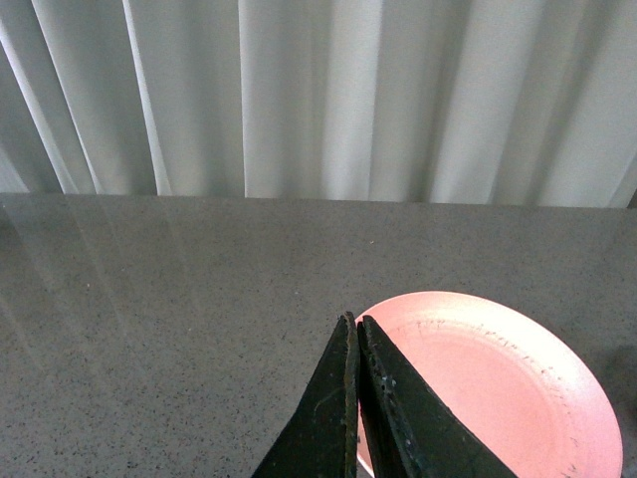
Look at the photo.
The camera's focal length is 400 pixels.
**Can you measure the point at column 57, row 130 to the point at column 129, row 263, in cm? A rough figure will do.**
27 cm

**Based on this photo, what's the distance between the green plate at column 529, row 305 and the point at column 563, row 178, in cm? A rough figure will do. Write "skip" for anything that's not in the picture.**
skip

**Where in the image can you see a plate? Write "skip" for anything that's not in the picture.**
column 518, row 389

